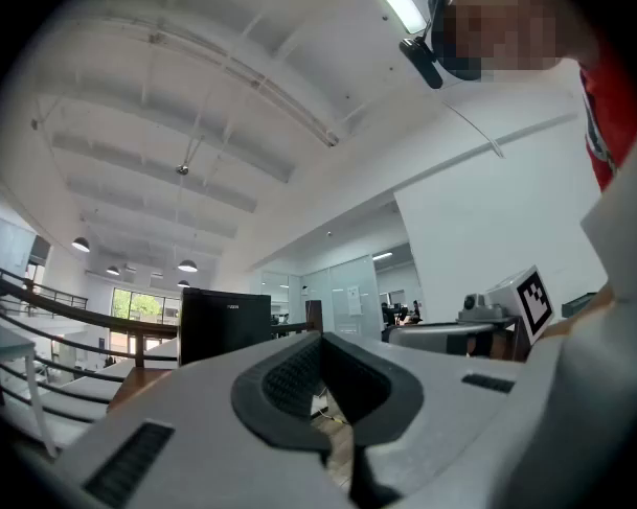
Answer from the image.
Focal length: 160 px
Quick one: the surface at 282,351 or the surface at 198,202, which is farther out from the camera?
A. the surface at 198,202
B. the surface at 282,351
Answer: A
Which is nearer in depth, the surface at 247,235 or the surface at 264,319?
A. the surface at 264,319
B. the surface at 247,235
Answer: A
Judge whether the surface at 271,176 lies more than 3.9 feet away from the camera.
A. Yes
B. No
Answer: A
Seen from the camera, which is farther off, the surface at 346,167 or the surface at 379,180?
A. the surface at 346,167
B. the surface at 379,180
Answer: A
